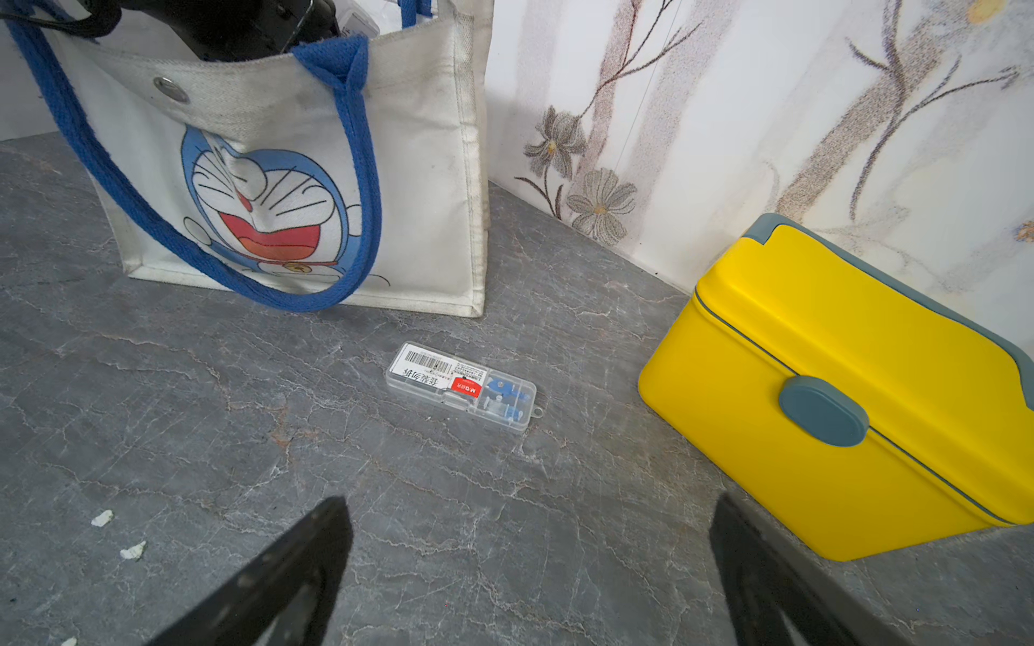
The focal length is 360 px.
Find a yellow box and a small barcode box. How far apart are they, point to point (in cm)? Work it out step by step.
Yellow box: at (917, 469), depth ~ 21.3 cm
Small barcode box: at (439, 378), depth ~ 30.7 cm
Offset in the image plane ~ 30.4 cm
Depth offset = 30.7 - 21.3 = 9.4 cm
Straight-line distance = sqrt(offset in the image plane**2 + depth offset**2) = sqrt(30.4**2 + 9.4**2) = 31.8 cm
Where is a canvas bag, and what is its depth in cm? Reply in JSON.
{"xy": [296, 187], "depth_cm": 23.2}
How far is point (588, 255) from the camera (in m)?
0.50
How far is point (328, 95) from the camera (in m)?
0.20
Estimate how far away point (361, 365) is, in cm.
32.0
